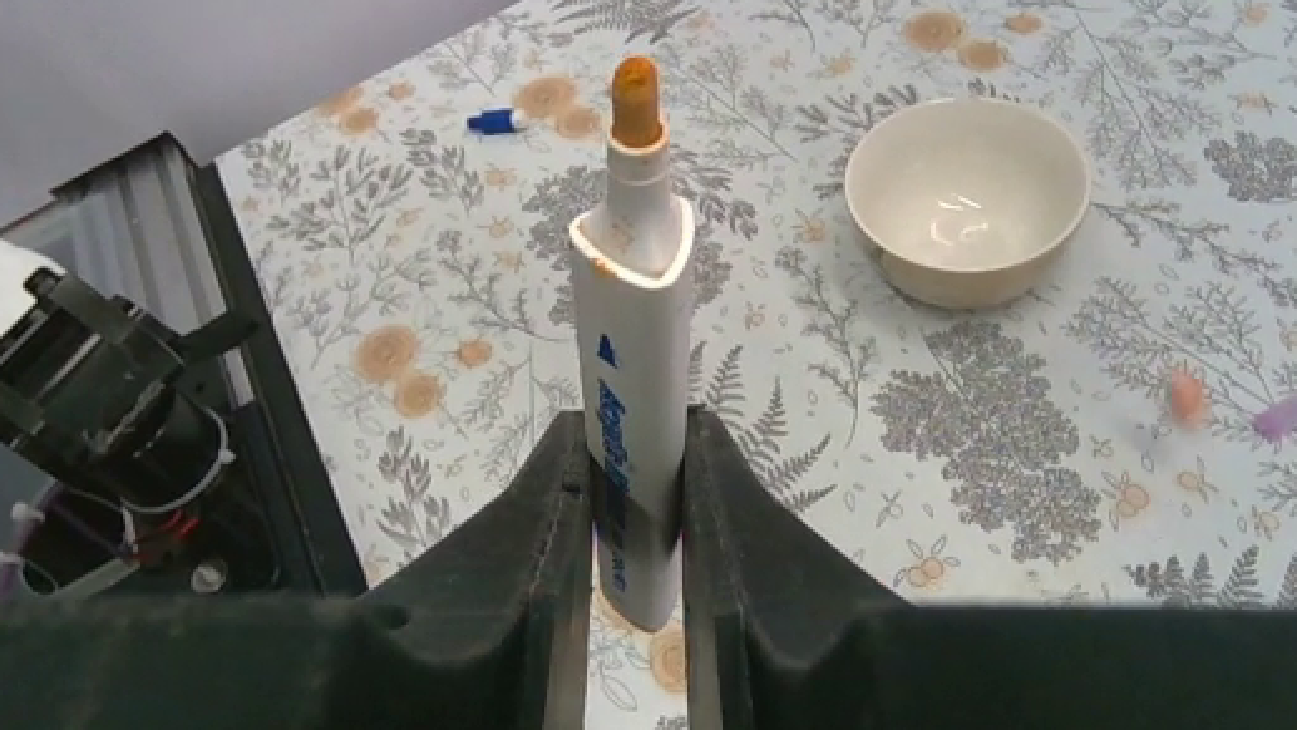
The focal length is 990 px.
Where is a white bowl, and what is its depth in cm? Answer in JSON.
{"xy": [964, 191], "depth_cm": 53.0}
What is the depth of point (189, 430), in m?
0.510
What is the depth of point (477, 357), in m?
0.560
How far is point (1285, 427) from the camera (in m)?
0.433
